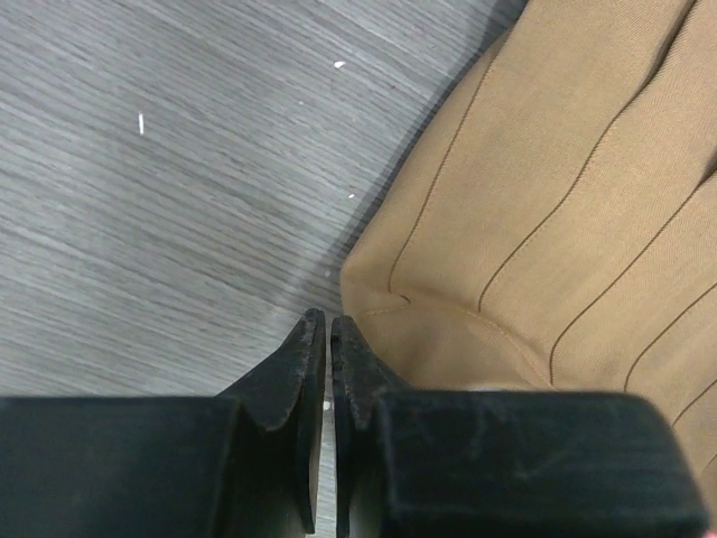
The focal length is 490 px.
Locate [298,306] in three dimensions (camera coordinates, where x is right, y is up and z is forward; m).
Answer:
(-0.023, -0.014, 0.182)

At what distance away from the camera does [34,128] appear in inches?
5.85

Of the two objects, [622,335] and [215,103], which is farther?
[622,335]

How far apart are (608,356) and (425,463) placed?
0.233m

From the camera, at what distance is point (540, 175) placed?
7.72 inches

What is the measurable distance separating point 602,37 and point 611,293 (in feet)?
0.352

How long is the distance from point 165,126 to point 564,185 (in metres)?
0.154

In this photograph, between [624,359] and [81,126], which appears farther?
[624,359]

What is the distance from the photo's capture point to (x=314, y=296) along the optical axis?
18.3 centimetres

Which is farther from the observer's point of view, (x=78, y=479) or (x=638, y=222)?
(x=638, y=222)

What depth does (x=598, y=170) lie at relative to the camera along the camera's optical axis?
0.658 feet

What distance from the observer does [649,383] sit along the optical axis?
0.246 m

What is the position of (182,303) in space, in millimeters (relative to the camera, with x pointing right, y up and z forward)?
(-64, -12, 172)

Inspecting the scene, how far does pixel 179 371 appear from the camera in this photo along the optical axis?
0.582ft

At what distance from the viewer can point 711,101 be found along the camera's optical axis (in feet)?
0.652

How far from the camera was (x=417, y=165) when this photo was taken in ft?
0.585

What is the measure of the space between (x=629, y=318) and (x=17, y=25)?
0.868 feet

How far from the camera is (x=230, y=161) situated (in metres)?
0.165

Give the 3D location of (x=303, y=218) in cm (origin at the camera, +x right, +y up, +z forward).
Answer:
(-2.0, 1.8, 17.5)

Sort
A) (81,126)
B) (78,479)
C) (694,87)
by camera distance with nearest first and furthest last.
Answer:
1. (78,479)
2. (81,126)
3. (694,87)

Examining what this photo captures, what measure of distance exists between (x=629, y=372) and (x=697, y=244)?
0.067 m

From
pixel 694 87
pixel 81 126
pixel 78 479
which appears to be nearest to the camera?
pixel 78 479
